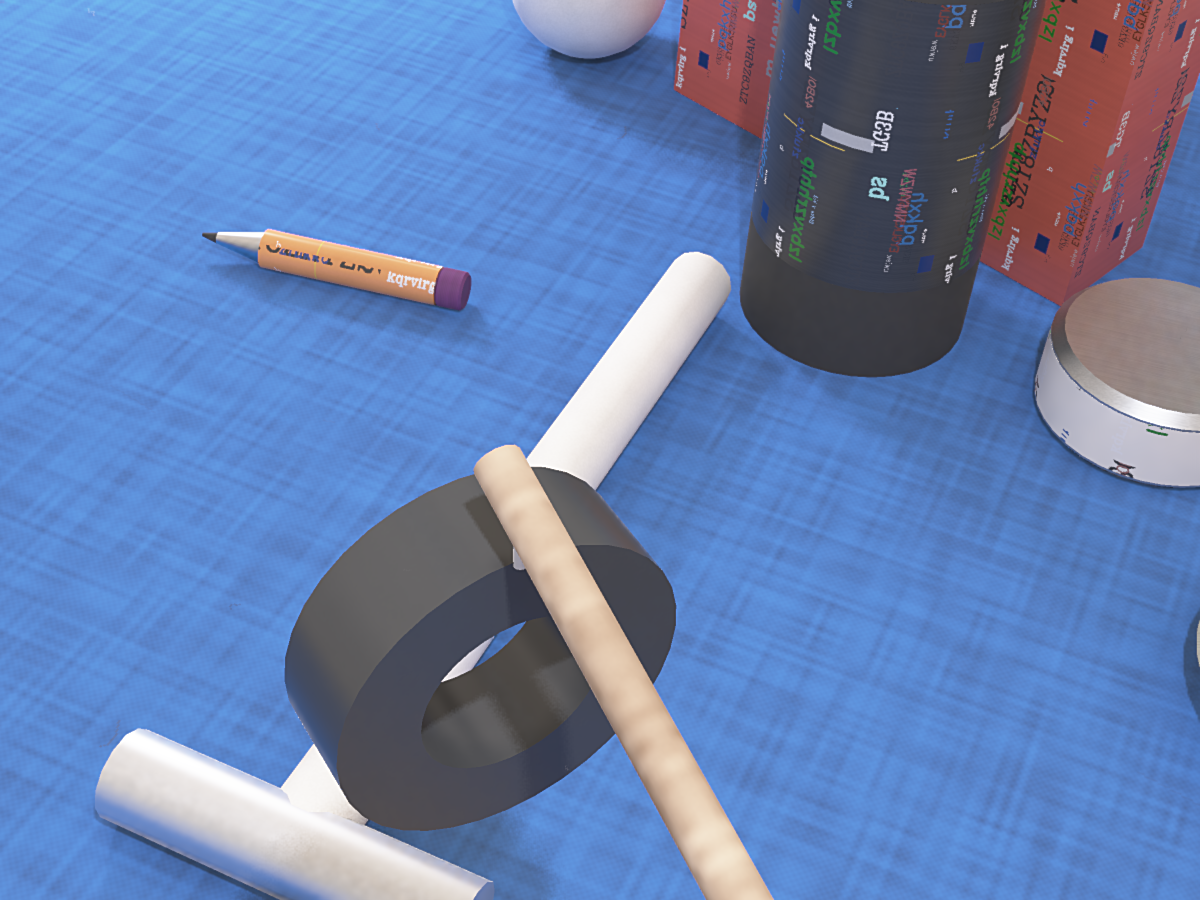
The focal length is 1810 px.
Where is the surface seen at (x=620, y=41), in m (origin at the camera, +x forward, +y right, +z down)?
(0.808, 0.009, -0.182)

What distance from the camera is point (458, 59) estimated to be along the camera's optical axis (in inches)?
32.56

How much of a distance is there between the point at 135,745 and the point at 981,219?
346 mm

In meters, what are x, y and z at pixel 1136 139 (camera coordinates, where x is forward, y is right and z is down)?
(0.683, 0.202, -0.117)

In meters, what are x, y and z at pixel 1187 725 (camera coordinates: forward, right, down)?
(0.564, 0.183, 0.086)

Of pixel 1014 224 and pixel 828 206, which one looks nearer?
pixel 828 206

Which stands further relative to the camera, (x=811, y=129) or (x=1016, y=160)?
(x=1016, y=160)

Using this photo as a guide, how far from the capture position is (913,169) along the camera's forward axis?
61.6cm

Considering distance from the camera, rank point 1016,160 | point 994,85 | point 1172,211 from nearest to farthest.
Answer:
1. point 994,85
2. point 1016,160
3. point 1172,211

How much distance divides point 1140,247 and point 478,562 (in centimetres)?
55.4

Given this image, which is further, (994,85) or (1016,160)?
(1016,160)

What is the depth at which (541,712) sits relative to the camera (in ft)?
0.97

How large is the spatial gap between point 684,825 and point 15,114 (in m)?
0.63

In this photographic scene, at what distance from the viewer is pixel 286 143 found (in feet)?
2.52

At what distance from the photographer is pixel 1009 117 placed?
2.043ft

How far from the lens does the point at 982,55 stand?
1.936 feet

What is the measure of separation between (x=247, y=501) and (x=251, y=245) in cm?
13.0

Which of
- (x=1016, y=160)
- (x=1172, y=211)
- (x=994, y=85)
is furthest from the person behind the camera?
(x=1172, y=211)

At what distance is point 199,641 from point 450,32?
0.38 meters

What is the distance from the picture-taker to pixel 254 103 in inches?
31.08

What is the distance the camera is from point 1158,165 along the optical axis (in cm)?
71.5

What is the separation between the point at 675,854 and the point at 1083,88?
0.33m

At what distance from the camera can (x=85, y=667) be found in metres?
0.55
